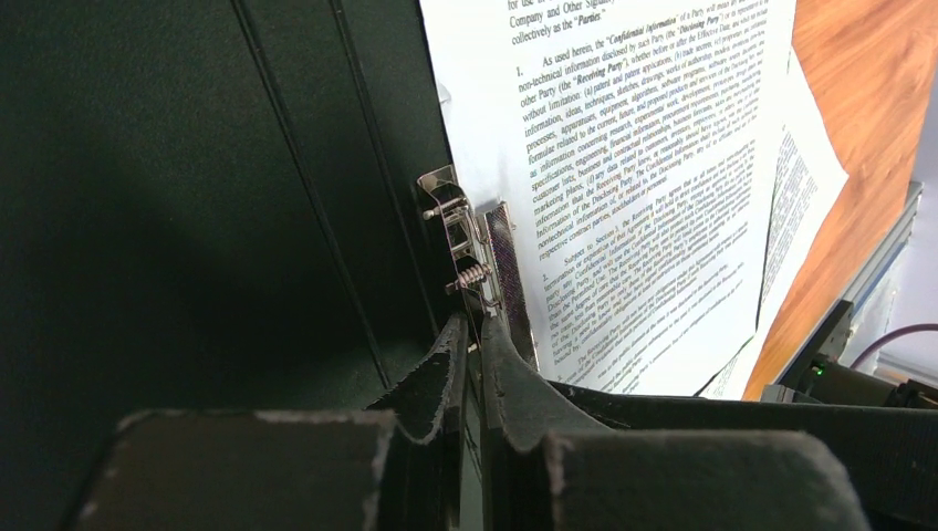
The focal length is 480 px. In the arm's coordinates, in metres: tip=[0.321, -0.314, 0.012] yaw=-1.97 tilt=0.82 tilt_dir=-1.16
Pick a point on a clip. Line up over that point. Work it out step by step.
Clip: pixel (470, 239)
Going straight down, the gripper lands at: (458, 317)
Offset right in the image ≈ 0.002 m
Offset up in the image ≈ 0.027 m
Image right, in the arm's axes = (cos(yaw), sin(yaw)) = (cos(-1.97), sin(-1.97)) = (-0.389, -0.921)
Image up, in the arm's axes = (-sin(yaw), cos(yaw)) = (0.921, -0.389)
Move = offset right × image right + offset up × image up = 0.002 × (-0.389, -0.921) + 0.027 × (0.921, -0.389) = (0.024, -0.012) m
New position = tip + move = (0.321, -0.314) + (0.024, -0.012) = (0.345, -0.326) m
Distance to move = √(0.024² + (-0.012)²) = 0.027 m
Already lined up (within 0.02 m)? 0.027 ≥ 0.02, so no
